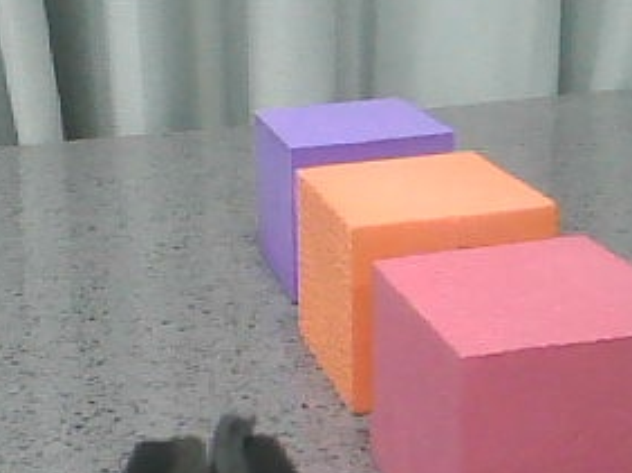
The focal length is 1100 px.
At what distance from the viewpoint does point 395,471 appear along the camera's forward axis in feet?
0.940

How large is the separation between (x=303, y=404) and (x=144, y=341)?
0.233 feet

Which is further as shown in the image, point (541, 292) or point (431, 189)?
point (431, 189)

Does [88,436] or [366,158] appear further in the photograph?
[366,158]

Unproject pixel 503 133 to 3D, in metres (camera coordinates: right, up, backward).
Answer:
(0.103, 0.057, -0.624)

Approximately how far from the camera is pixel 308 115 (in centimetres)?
43.0

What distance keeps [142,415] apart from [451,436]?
11.6 cm

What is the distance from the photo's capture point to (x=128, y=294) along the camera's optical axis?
1.368ft

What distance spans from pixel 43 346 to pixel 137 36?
0.972 feet

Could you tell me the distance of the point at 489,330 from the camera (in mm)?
245

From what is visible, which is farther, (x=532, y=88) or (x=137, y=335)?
(x=532, y=88)

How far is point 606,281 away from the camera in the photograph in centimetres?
26.9

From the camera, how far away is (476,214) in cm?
31.6

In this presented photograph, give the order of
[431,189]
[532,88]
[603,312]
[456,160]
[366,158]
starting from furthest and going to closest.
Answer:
1. [532,88]
2. [366,158]
3. [456,160]
4. [431,189]
5. [603,312]

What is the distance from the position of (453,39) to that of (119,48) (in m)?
0.205

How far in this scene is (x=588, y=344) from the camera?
0.240 meters

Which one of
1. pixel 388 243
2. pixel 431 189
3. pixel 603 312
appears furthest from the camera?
pixel 431 189

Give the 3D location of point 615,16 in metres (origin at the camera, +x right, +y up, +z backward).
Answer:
(0.183, 0.135, -0.706)

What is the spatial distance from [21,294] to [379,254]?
6.76 inches

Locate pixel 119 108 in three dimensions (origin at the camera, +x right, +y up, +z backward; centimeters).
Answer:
(-11.7, 7.7, -65.0)

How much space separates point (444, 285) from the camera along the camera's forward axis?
0.269 m

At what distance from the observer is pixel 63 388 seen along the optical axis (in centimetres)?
34.5

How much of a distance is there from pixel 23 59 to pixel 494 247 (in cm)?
39.8
